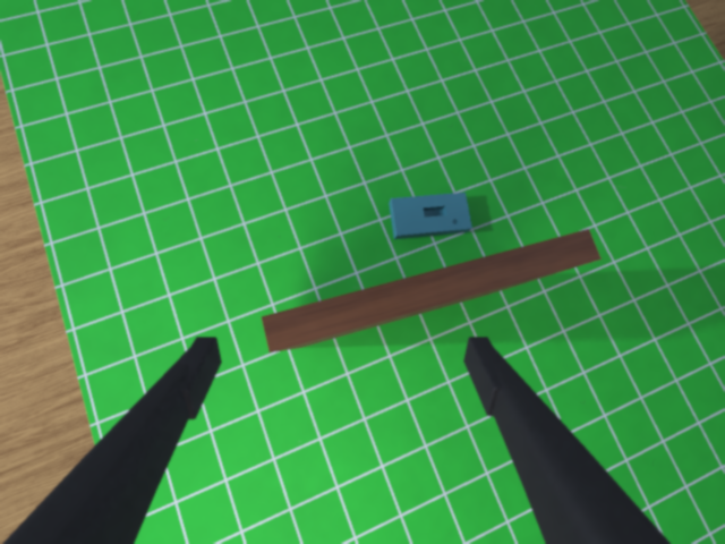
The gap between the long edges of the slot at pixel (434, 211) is 1.1 centimetres.
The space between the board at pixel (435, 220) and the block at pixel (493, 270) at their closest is 5.1 centimetres.
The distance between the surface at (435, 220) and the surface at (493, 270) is 17.5 centimetres.
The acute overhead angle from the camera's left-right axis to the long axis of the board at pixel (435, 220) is 7°.
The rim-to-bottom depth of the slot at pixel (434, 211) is 1.0 centimetres.
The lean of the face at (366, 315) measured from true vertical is 90°.
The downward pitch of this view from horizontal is 78°.
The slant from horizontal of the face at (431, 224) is 0°.
